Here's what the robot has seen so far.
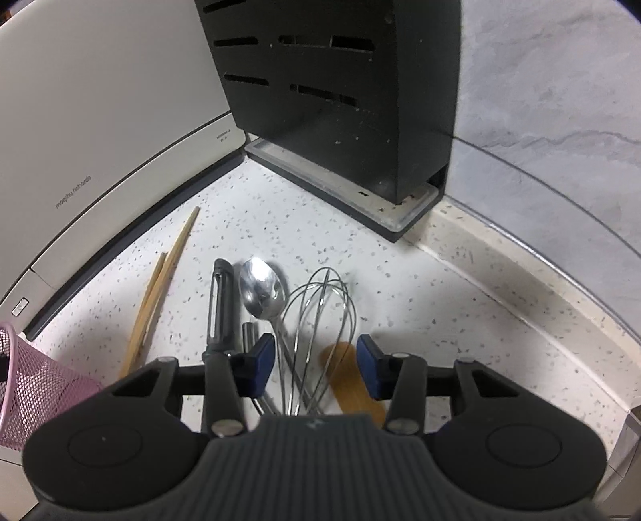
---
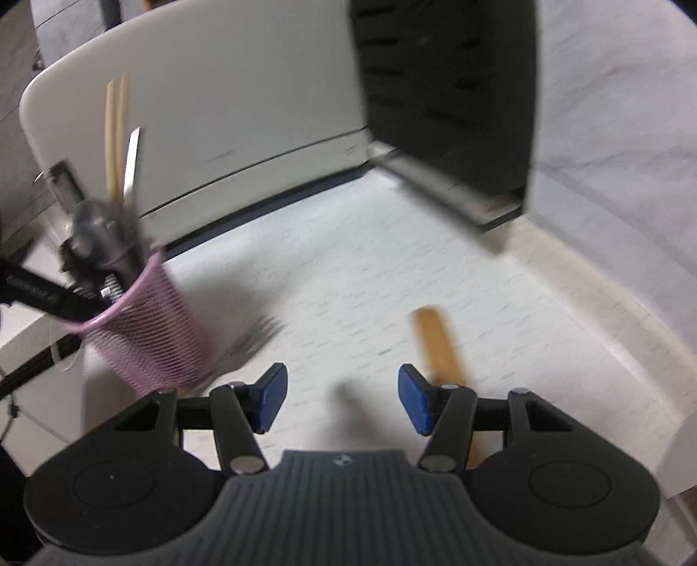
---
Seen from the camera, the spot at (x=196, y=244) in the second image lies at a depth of 360 mm.
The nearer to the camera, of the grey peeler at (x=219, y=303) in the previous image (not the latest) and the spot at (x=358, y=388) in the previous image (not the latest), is the spot at (x=358, y=388) in the previous image (not the latest).
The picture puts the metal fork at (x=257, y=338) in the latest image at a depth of 249 mm.
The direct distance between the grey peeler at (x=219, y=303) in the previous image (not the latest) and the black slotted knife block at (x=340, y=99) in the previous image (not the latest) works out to 151 mm.
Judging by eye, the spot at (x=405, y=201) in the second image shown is 350 mm from the camera.
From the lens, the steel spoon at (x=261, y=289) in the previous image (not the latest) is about 201 mm away.
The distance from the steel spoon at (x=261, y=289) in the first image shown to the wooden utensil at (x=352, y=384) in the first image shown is 86 mm.
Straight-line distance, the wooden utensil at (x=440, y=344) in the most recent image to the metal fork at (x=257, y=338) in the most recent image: 137 mm.
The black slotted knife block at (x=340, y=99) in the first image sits 125 mm from the camera.
